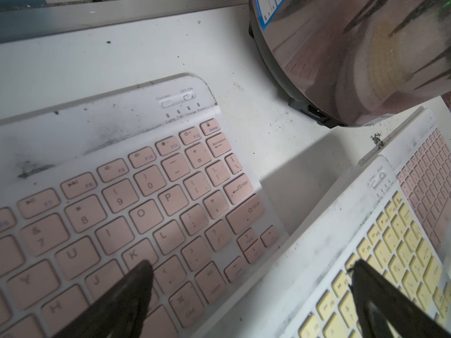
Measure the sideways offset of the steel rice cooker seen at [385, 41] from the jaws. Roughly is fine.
8 cm right
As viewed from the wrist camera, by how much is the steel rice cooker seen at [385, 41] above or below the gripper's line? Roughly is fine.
9 cm up
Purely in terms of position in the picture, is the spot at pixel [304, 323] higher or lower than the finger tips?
lower
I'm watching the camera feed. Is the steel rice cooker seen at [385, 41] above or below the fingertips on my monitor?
above
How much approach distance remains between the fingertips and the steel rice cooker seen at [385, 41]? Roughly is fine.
7 cm
